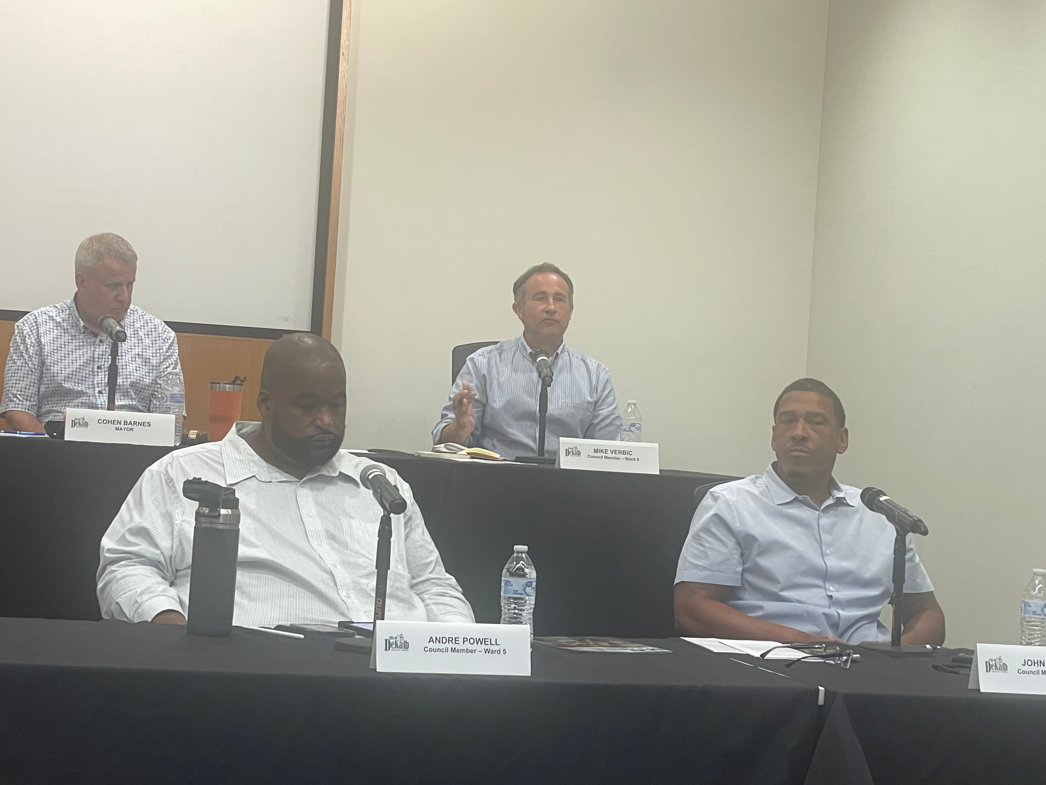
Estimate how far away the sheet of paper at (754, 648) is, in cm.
175.5
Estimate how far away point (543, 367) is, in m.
3.424
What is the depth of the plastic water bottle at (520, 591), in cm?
288.5
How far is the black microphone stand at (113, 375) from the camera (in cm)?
316.8
